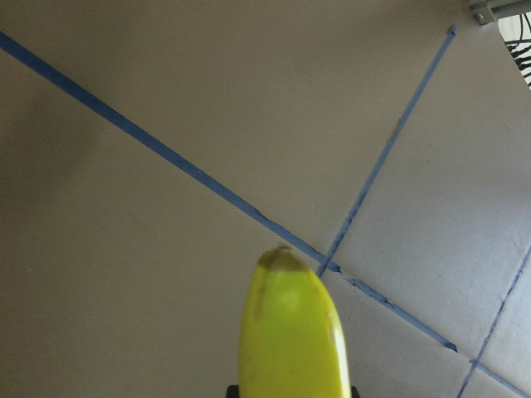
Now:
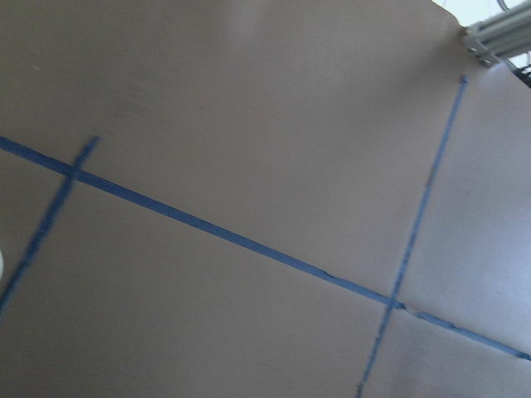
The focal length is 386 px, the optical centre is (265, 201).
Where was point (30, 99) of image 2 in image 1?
out of view
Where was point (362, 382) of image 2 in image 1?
hidden
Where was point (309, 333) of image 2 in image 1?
[224, 280]
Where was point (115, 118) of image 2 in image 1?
out of view
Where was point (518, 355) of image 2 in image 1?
[445, 344]
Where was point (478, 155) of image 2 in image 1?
[450, 122]
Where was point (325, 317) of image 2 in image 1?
[247, 265]
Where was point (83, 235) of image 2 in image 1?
out of view
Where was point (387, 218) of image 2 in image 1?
[340, 167]
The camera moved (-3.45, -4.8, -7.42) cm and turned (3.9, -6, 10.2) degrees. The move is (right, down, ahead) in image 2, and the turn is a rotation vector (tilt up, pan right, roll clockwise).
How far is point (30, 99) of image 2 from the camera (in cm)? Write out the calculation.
Same point in image 1: out of view, so can't triangulate
Estimated depth ~ 33.0 cm
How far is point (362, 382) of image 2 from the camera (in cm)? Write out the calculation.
Same point in image 1: hidden, so can't triangulate
Estimated depth ~ 46.2 cm
